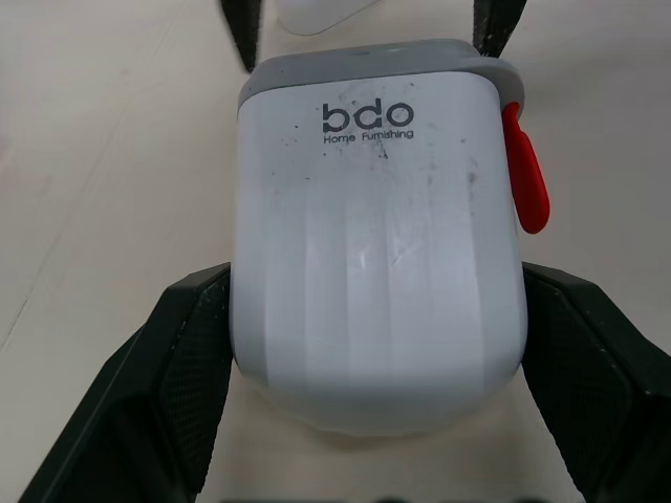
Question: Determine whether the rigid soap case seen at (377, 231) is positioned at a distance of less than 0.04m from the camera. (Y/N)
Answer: N

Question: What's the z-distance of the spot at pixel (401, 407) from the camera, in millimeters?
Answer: 70mm

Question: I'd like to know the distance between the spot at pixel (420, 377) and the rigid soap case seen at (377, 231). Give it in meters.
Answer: 0.027m

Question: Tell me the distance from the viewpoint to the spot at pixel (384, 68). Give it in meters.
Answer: 0.088m

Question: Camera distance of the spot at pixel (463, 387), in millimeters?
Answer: 69mm

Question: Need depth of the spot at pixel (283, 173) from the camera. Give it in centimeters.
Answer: 8.4cm

